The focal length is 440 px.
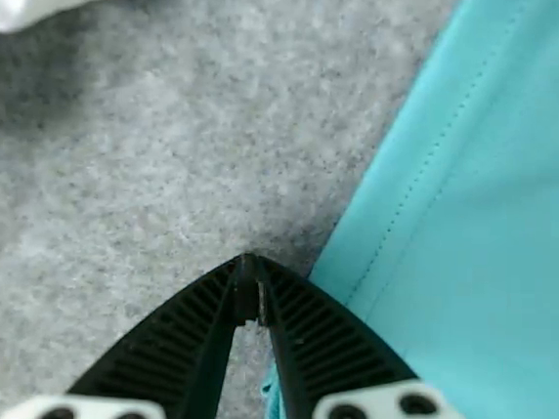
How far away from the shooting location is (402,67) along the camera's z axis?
4.03 inches

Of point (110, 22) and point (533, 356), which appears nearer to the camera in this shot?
point (110, 22)

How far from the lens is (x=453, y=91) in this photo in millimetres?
103

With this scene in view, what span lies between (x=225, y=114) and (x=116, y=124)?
2.7 cm

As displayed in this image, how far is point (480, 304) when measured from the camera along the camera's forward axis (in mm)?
123

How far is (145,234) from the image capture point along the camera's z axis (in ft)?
0.388

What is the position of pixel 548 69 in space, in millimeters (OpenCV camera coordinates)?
(61, -32, 101)

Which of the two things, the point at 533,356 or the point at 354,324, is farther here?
the point at 533,356

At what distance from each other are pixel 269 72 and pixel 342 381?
0.068 m

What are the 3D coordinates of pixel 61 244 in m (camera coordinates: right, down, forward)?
(-0.059, 0.009, 0.120)

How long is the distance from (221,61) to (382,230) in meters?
0.058

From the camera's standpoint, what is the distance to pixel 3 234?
11.8cm

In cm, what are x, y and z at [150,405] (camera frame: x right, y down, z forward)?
(-2.1, 3.3, 7.5)

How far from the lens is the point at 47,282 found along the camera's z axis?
0.407 ft

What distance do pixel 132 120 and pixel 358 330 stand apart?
0.233 ft

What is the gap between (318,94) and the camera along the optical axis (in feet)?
0.343

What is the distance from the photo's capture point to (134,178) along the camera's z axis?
112mm

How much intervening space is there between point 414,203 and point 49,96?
0.093 m

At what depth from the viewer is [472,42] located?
9.9 centimetres

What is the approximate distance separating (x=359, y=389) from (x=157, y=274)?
65mm
